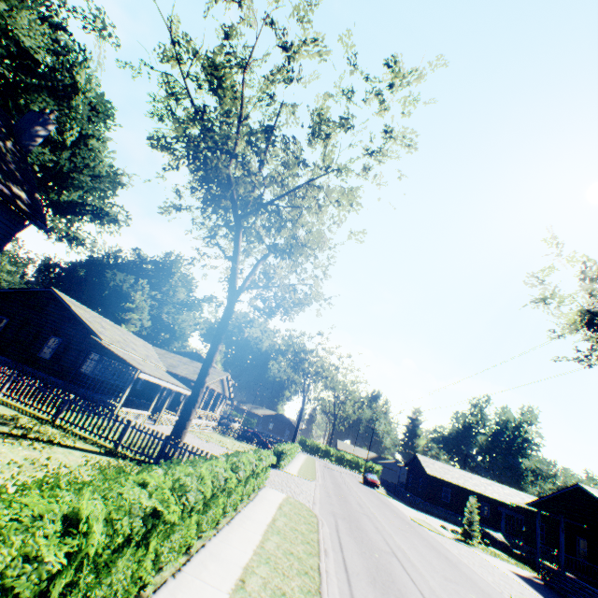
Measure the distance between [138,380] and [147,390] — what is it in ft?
7.09

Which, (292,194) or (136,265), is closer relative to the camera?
(292,194)

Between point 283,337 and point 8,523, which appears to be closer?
point 8,523

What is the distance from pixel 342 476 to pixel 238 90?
4680cm

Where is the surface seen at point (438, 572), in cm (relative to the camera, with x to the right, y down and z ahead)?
(628, 1228, 1344)

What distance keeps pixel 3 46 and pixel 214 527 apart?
4333 cm

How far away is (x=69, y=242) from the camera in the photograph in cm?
4525

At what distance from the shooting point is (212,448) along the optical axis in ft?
79.8

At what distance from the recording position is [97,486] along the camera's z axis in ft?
13.8

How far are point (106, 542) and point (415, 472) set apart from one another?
175 ft

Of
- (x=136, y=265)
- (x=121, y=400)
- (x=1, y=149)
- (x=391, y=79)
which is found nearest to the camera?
(x=1, y=149)

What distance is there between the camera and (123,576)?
416cm

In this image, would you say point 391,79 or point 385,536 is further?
point 385,536

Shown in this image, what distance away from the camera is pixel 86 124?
34781mm

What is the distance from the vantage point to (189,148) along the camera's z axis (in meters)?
15.6

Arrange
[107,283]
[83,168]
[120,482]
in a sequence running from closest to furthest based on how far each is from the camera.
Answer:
[120,482], [83,168], [107,283]

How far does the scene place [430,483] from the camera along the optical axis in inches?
1618

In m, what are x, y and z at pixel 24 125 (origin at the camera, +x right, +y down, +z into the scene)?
(-12.33, -7.79, 13.45)

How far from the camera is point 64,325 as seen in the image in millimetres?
22172

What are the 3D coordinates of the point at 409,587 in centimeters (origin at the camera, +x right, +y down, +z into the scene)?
(381, 992, 1029)

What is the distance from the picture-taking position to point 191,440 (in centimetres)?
2395

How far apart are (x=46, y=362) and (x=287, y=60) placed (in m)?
24.3

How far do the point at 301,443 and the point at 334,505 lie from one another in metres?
58.4
